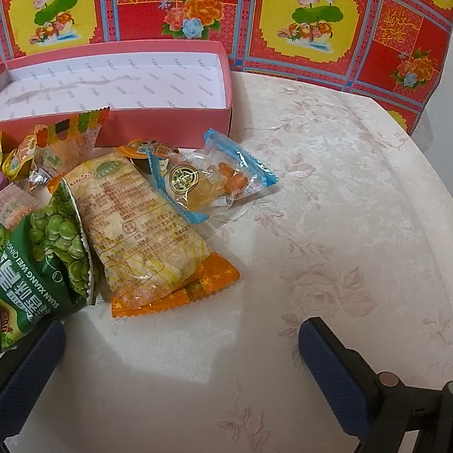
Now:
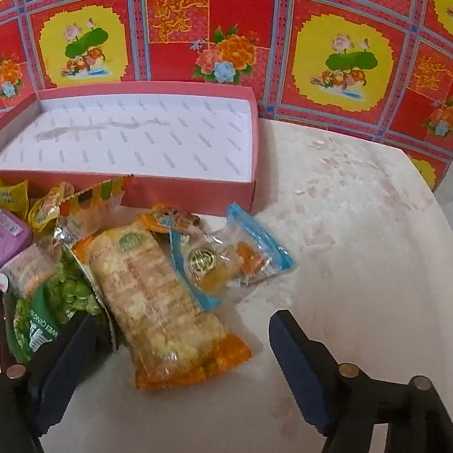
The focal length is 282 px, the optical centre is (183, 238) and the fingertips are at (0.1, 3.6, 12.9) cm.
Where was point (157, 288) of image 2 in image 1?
[134, 207]
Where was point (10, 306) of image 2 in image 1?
out of view
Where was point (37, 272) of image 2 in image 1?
[17, 206]
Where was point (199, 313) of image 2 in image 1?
[180, 230]
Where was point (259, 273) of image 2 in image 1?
[243, 190]
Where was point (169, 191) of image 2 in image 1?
[146, 125]
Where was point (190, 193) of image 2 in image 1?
[167, 125]
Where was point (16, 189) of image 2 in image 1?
out of view
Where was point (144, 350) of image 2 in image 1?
[120, 271]
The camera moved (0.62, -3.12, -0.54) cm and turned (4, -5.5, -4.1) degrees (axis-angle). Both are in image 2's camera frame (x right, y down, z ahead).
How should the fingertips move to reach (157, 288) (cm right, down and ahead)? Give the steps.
Match in image 1: (134, 207)
Lens distortion: small
Without the rotation = (134, 207) rotated by (-4, 5.5, 4.1) degrees = (163, 225)
Disparity in y = 225 - 288 = -63 px
Pixels from centre = 225 - 238 = -13 px
Depth = (focal length * move down - pixels from centre * move ahead) / disparity = (282 * (-3.12) - (-13) * (-0.54)) / (-63) = (-879.84 - 7.02) / (-63) = -886.86 / (-63) = 14.1 cm
Right of the camera = (x - centre x) * depth / focal length = (157 - 183) * 14.1 / 282 = -1.3 cm
Down from the camera = (y - centre y) * depth / focal length = (288 - 238) * 14.1 / 282 = 2.5 cm
From the fingertips = (right, down, depth) - fingertips = (-1.3, 2.5, 14.1) - (0.1, 3.6, 12.9) = (-1.4, -1.1, 1.2) cm
Would closing now pinch that exact spot? maybe
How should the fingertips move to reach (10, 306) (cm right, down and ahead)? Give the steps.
Match in image 1: out of view, so can't triangulate
Depth by eye ~ 11.5 cm
Right of the camera ~ -8.4 cm
Down from the camera ~ 3.3 cm
From the fingertips = (right, down, depth) - fingertips = (-8.4, 3.3, 11.5) - (0.1, 3.6, 12.9) = (-8.5, -0.3, -1.4) cm
Would closing now pinch that exact spot? no
